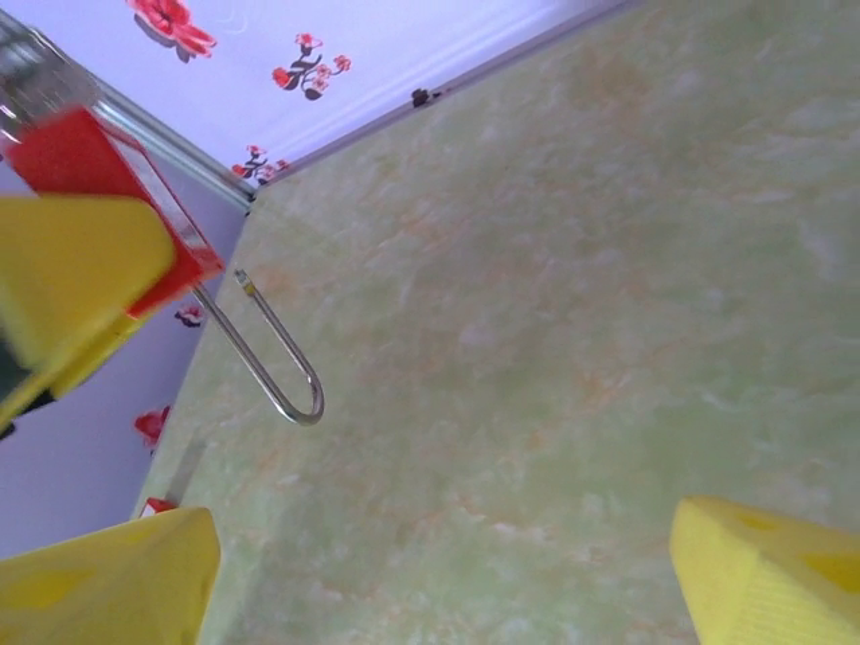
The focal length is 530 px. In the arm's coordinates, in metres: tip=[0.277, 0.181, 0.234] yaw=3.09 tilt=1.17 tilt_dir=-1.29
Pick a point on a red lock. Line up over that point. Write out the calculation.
Red lock: pixel (70, 155)
Where the gripper would land: (744, 622)
Offset right in the image ≈ -0.046 m
Offset up in the image ≈ 0.073 m
Image right, in the arm's axes = (cos(yaw), sin(yaw)) = (cos(3.09), sin(3.09)) = (-0.999, 0.052)
Image up, in the arm's axes = (-sin(yaw), cos(yaw)) = (-0.052, -0.999)
Move = offset right × image right + offset up × image up = -0.046 × (-0.999, 0.052) + 0.073 × (-0.052, -0.999) = (0.042, -0.075) m
New position = tip + move = (0.277, 0.181) + (0.042, -0.075) = (0.319, 0.106) m
Length of the move = √(0.042² + (-0.075)²) = 0.086 m
Lined up to begin with (within 0.02 m)? 0.086 ≥ 0.02, so no
